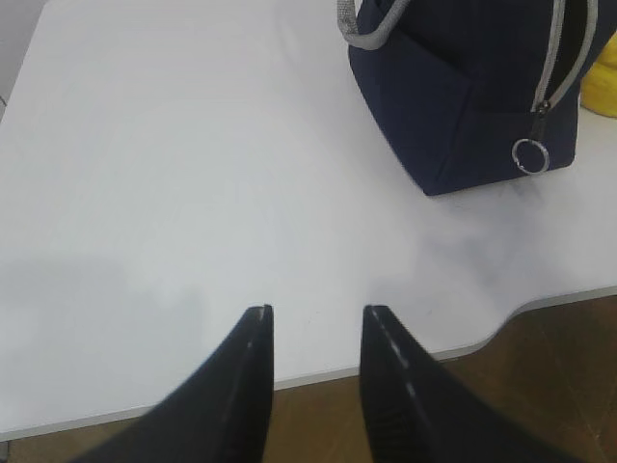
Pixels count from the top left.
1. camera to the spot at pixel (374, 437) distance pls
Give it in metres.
0.101 metres.
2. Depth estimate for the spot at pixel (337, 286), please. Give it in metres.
0.373 metres.
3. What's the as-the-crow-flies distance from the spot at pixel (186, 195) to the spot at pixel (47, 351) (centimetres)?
16.7 centimetres.
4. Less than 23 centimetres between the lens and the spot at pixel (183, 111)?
No.
